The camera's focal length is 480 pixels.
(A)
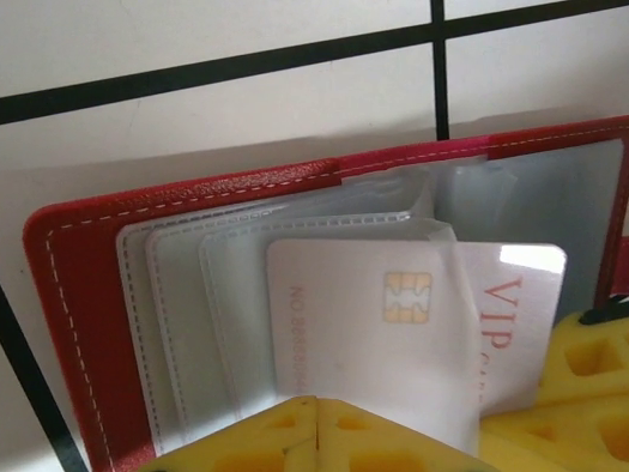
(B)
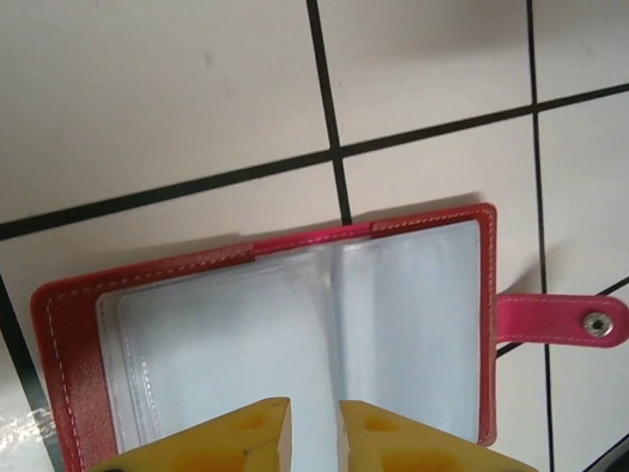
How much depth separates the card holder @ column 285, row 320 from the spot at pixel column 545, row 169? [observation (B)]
The spot at pixel column 545, row 169 is farther by 6.7 cm.
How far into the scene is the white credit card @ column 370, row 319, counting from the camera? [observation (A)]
Around 9.0 cm.
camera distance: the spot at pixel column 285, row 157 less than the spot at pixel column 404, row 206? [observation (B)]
yes
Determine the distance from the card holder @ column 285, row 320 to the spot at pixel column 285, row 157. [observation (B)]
Close to 4.9 cm.
